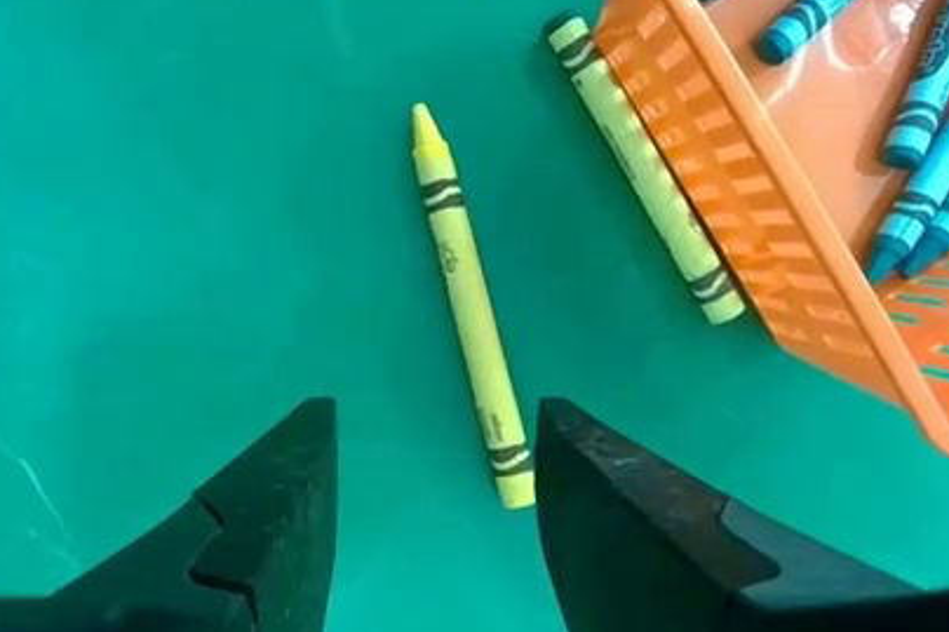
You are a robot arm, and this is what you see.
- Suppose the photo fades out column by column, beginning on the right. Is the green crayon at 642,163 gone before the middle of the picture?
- yes
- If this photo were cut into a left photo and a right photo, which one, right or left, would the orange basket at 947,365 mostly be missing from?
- left
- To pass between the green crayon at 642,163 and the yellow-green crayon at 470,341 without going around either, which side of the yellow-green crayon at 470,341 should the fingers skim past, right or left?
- right
